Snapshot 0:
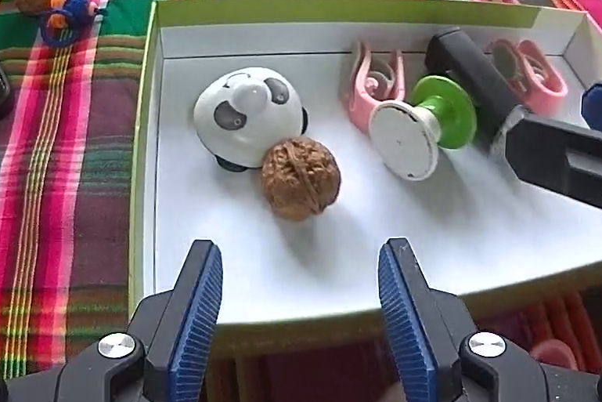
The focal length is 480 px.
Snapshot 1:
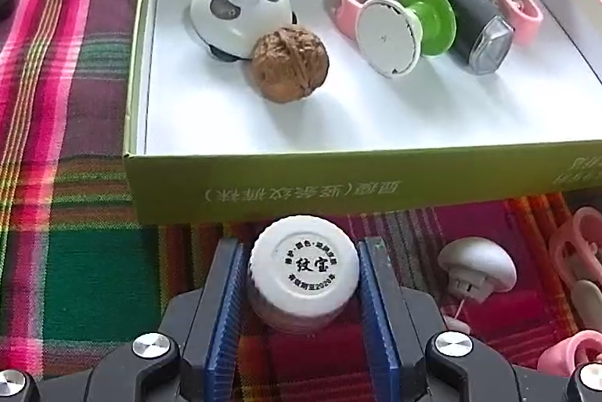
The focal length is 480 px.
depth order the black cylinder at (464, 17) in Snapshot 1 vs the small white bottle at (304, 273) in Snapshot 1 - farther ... The black cylinder.
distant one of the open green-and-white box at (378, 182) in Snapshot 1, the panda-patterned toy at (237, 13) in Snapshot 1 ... The panda-patterned toy.
